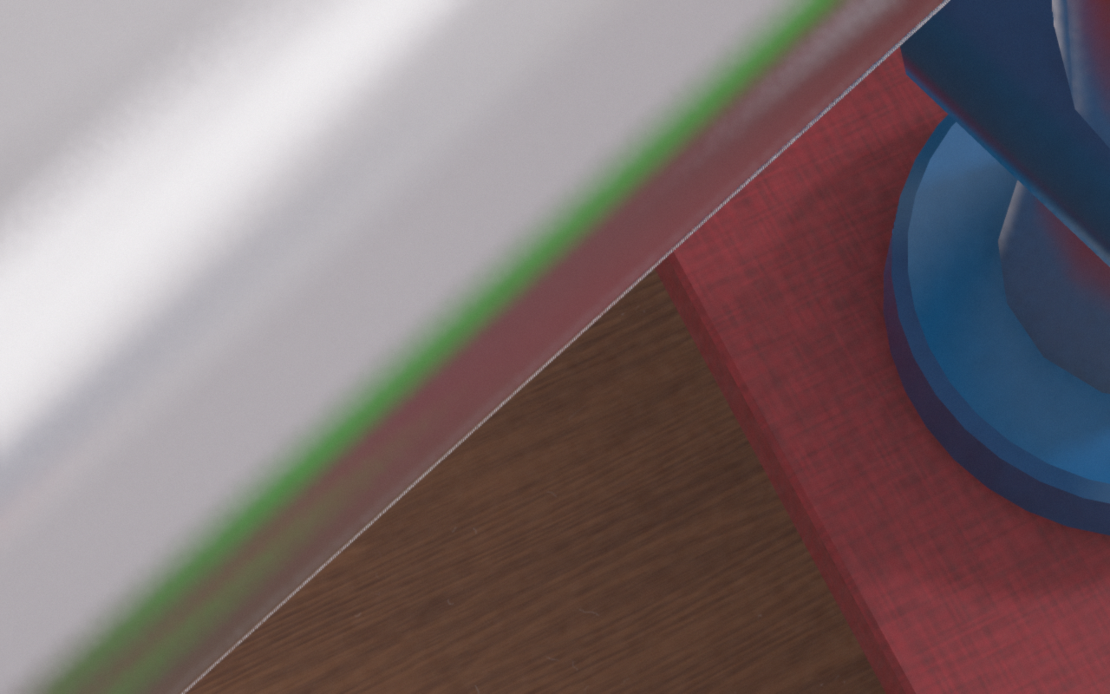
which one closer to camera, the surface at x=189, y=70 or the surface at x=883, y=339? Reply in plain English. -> The surface at x=189, y=70, I think.
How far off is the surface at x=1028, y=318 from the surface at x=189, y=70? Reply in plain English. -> Roughly 520 millimetres.
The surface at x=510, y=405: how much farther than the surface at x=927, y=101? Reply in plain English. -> 686 millimetres, approximately.
